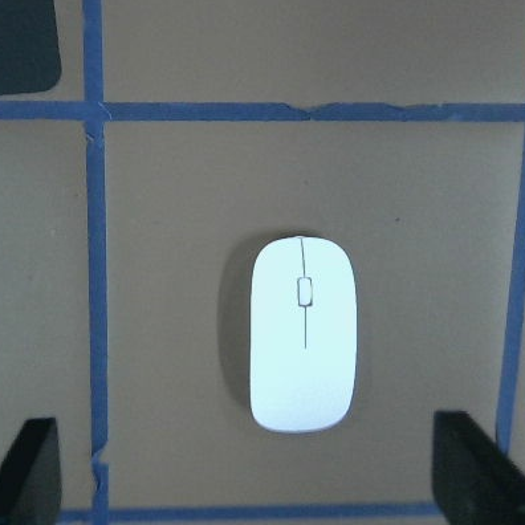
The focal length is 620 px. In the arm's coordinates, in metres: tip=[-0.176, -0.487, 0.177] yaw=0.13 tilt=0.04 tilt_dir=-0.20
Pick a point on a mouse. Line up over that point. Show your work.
Mouse: at (301, 332)
Where the gripper would land: (207, 273)
Gap right in the image ≈ 0.049 m
Gap up in the image ≈ -0.029 m
Image right, in the arm's axes = (cos(yaw), sin(yaw)) = (cos(0.13), sin(0.13)) = (0.992, 0.130)
Image up, in the arm's axes = (-sin(yaw), cos(yaw)) = (-0.130, 0.992)
Move = gap right × image right + gap up × image up = 0.049 × (0.992, 0.130) + (-0.029) × (-0.130, 0.992) = (0.052, -0.022) m
Target = tip + move = (-0.176, -0.487) + (0.052, -0.022) = (-0.124, -0.509) m
Distance to move = √(0.052² + (-0.022)²) = 0.056 m
Lined up already (within 0.02 m)? 0.056 ≥ 0.02, so no
